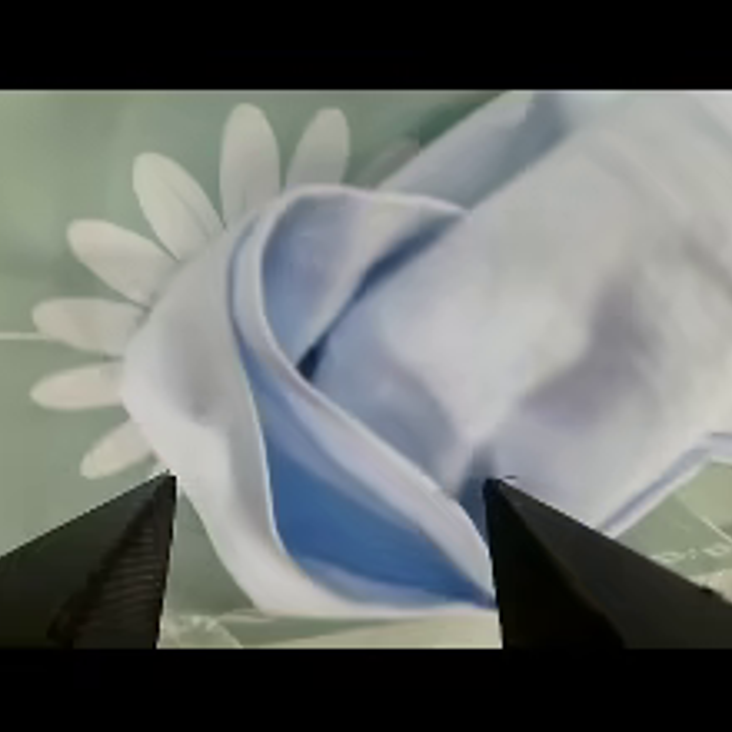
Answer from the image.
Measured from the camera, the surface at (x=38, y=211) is 0.164 m away.
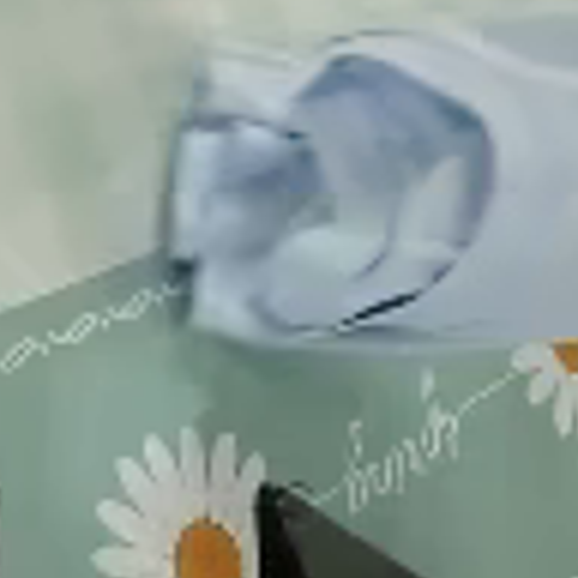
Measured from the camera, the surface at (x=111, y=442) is 0.585 m away.
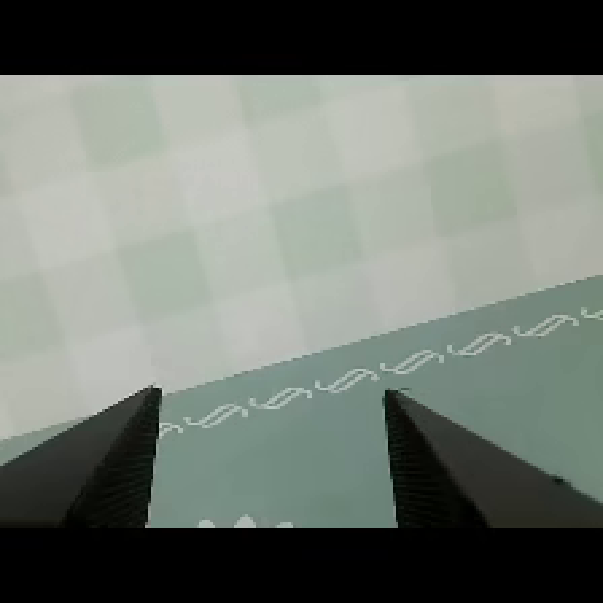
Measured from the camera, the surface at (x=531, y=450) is 0.339 m away.
